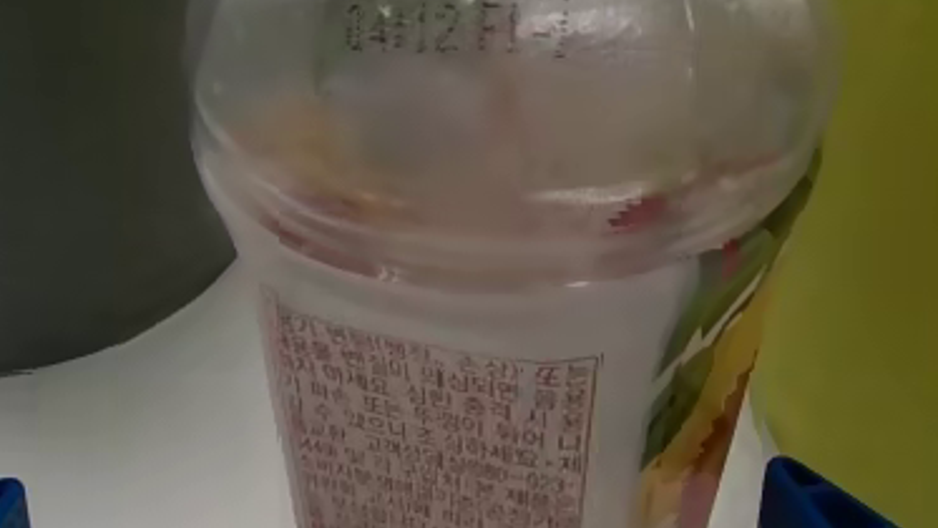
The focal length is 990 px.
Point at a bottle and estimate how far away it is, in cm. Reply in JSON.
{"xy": [511, 79], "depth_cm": 8.0}
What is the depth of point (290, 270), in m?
0.10
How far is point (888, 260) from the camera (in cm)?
16.5
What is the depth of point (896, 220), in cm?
16.0
